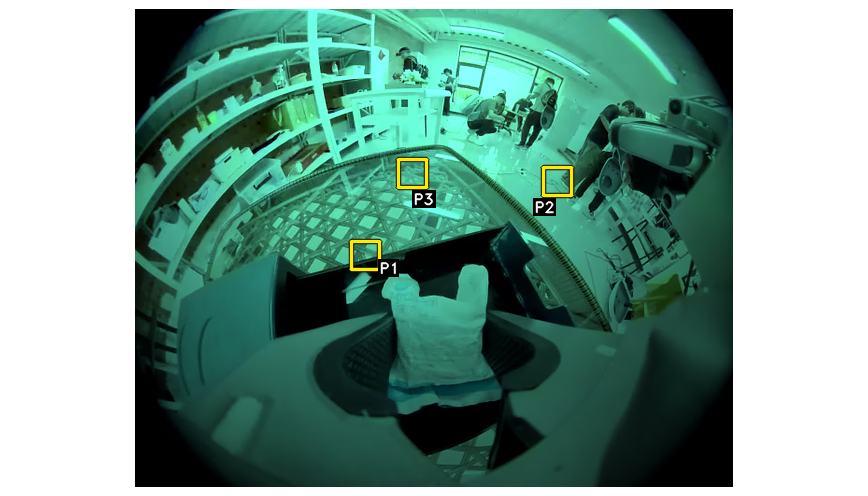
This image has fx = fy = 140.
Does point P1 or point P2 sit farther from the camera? point P2
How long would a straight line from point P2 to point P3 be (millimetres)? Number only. 2771
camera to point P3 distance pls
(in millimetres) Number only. 263
